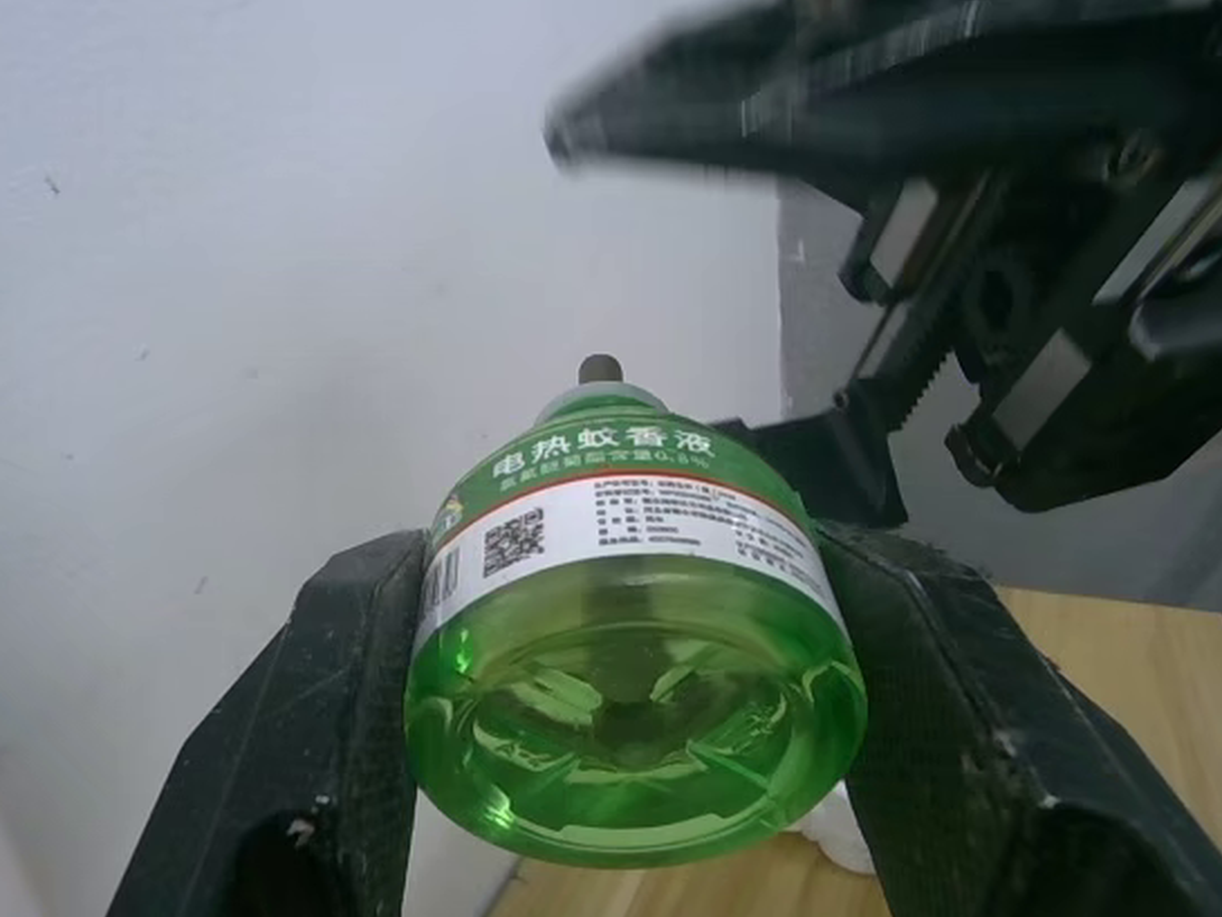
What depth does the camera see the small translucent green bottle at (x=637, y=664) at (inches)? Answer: 2.9 in
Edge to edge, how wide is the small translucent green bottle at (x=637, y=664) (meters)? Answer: 0.045 m
